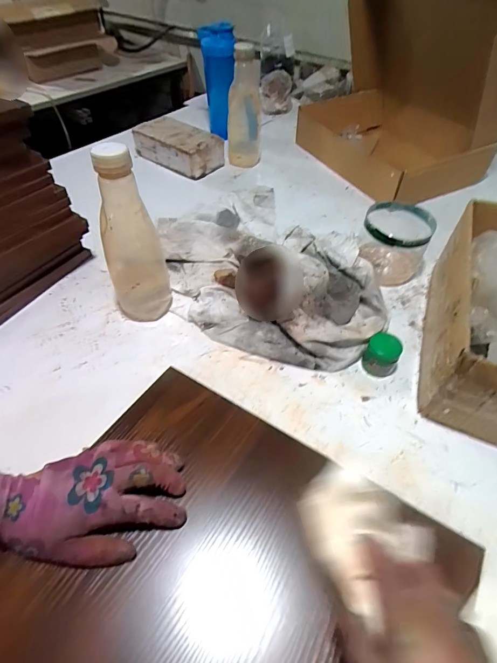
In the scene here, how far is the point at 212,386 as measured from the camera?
46.0 centimetres

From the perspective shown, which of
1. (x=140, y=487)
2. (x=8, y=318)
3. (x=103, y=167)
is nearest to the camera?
(x=140, y=487)

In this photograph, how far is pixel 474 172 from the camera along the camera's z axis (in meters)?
0.76

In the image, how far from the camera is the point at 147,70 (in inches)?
70.92

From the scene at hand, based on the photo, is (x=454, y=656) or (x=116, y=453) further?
(x=116, y=453)

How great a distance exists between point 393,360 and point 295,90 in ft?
2.98

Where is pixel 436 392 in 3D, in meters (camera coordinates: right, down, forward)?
(0.207, 0.067, 0.405)

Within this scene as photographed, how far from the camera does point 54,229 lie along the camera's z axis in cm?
55.7

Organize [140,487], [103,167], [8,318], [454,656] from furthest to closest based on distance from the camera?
[8,318] → [103,167] → [140,487] → [454,656]

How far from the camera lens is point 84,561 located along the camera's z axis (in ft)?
1.03

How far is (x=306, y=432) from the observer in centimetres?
42.5

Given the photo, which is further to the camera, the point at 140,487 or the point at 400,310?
the point at 400,310

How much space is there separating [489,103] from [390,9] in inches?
13.18

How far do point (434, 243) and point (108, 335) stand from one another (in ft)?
1.99

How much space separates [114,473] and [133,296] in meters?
0.28

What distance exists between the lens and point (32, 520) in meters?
0.31

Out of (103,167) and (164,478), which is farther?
(103,167)

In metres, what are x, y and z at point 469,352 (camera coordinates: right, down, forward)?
(0.207, 0.019, 0.345)

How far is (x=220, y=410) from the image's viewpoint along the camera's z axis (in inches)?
16.88

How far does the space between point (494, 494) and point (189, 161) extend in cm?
78.0

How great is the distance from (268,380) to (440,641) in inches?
11.66

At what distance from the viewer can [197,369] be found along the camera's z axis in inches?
18.99

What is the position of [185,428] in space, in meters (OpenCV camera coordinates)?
(-0.071, 0.109, 0.414)
